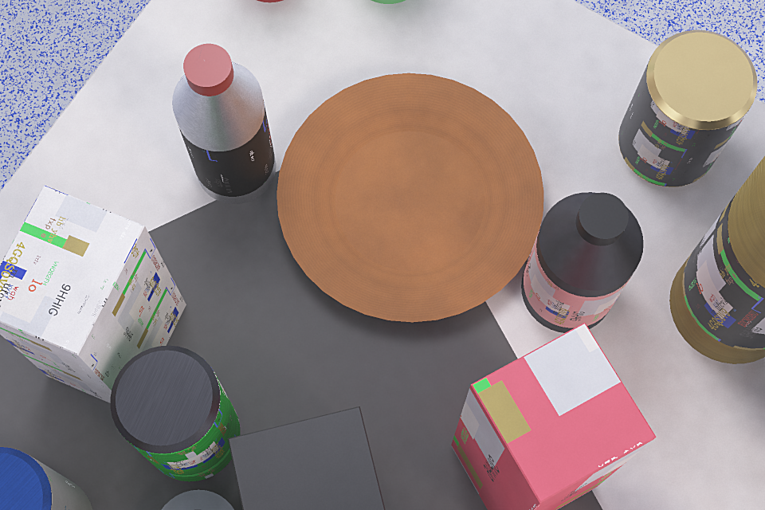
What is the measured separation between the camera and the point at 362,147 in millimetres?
914

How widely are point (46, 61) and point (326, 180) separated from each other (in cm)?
119.1

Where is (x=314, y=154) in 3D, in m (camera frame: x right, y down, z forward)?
(-0.050, -0.074, 0.902)

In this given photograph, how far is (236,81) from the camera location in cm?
78.0

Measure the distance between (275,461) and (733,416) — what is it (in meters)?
0.328

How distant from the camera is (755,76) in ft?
2.687

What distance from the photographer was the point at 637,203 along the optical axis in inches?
35.61

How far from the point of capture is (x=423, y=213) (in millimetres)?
897

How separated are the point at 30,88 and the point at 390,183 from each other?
1.196 metres

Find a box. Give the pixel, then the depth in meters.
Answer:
(548, 426), 0.657 meters

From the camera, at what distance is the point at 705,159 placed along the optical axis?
33.95 inches

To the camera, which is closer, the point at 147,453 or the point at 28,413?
the point at 147,453

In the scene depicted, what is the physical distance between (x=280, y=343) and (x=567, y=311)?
20.3 centimetres

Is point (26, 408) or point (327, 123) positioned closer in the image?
point (26, 408)

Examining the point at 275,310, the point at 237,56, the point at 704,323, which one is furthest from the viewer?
the point at 237,56

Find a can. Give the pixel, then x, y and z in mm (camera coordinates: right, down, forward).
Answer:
(686, 107), at (200, -97, 808)

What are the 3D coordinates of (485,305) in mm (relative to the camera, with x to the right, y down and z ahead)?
(74, 36, 879)

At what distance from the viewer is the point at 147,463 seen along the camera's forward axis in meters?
0.842

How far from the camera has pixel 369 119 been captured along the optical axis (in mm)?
914
